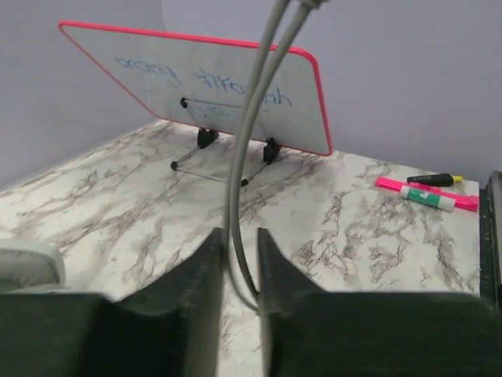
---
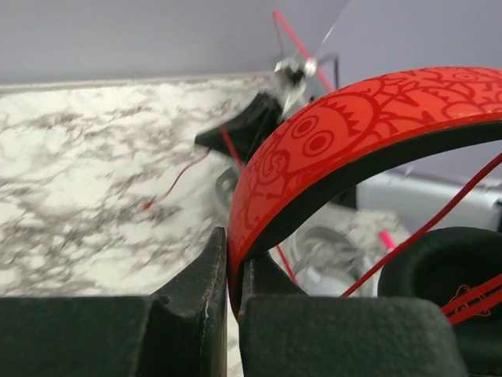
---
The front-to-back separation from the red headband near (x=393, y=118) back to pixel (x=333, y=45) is 0.919 m.
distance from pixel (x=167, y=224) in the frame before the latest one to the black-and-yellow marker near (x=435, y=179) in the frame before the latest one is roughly 0.461 m
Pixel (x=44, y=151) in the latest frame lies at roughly 0.623 m from the camera.
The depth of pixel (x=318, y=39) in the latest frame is 1.012 m.
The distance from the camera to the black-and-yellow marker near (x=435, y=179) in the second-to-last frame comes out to 0.589 m.
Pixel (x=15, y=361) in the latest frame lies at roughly 0.030 m from the camera.
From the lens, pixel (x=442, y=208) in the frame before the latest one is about 0.533 m away.
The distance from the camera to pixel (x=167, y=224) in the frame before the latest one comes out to 0.504 m.
